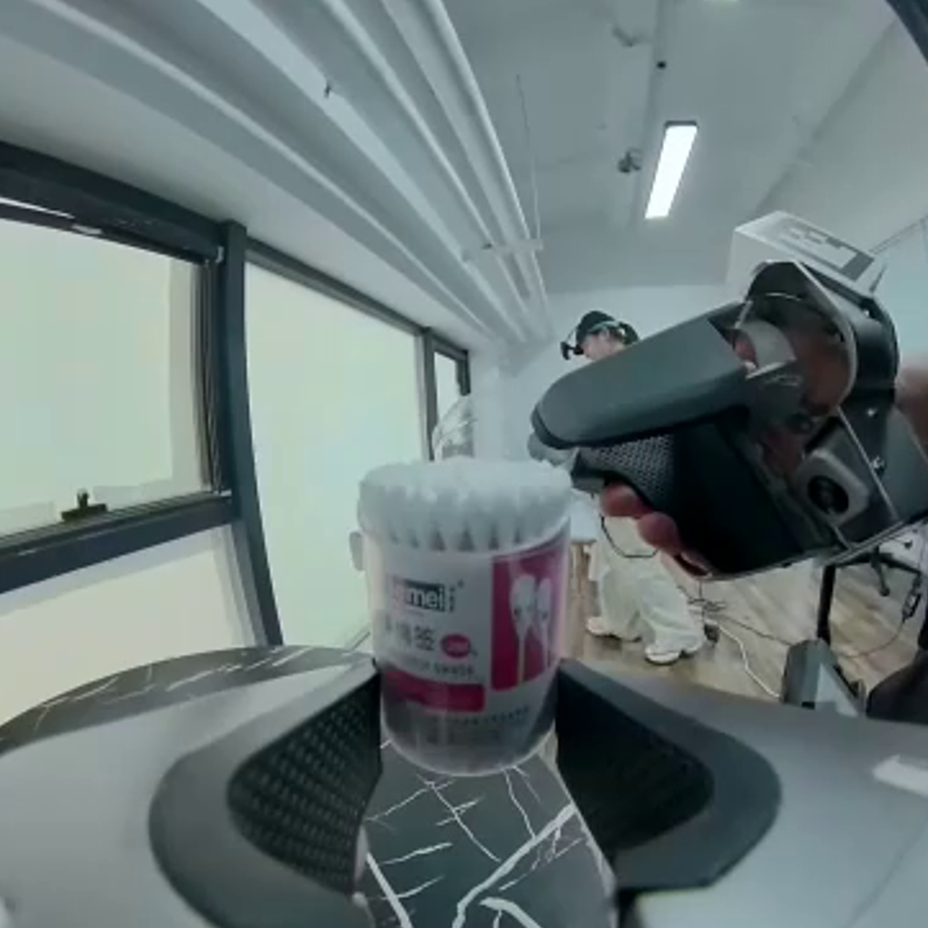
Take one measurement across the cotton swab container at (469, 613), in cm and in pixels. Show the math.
True size ≈ 4.8 cm
Edge pixels: (370, 610), (563, 621)
Apparent size = √((563 - 370)² + (621 - 610)²) = 193 px
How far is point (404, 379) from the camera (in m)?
2.470
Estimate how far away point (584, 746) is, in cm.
9.0
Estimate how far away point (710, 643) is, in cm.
161.3
